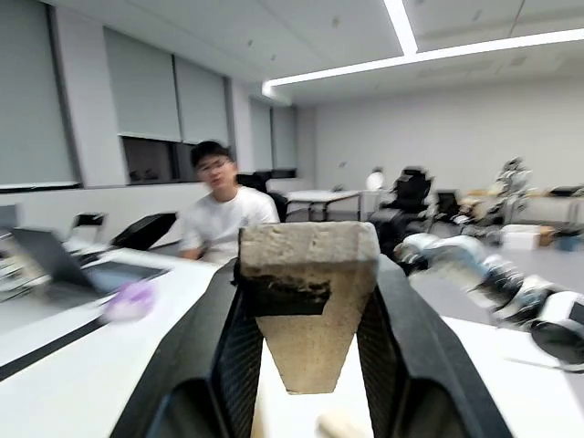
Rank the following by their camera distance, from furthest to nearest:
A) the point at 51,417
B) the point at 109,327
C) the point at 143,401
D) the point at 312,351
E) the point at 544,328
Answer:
the point at 109,327, the point at 51,417, the point at 544,328, the point at 312,351, the point at 143,401

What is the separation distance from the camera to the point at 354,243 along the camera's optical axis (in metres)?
0.065

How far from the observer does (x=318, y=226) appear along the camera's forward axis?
6.7 centimetres

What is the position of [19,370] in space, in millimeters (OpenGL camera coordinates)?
(-546, -256, -525)

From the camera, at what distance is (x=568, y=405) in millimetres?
419

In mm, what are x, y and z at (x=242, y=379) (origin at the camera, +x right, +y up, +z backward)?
(-14, -34, -66)

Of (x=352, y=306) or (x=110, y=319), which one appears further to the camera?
(x=110, y=319)

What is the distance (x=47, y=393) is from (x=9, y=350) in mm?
224

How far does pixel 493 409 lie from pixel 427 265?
16.06 inches

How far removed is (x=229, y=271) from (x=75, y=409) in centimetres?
56.6

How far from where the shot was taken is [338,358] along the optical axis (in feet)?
0.335

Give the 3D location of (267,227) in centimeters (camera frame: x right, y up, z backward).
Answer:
(-0.8, 0.2, -6.8)

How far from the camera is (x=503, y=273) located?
40.3 centimetres

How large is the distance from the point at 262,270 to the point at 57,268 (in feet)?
3.559

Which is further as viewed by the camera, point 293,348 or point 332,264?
point 293,348

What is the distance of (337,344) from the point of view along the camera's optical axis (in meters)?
0.092

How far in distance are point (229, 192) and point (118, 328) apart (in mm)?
851

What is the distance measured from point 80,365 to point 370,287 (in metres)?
0.694

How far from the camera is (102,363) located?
1.792 feet

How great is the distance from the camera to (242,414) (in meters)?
0.066

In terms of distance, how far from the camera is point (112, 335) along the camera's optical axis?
25.29 inches

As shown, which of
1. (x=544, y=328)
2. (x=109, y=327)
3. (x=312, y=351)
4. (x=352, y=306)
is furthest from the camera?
(x=109, y=327)

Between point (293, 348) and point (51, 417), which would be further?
point (51, 417)
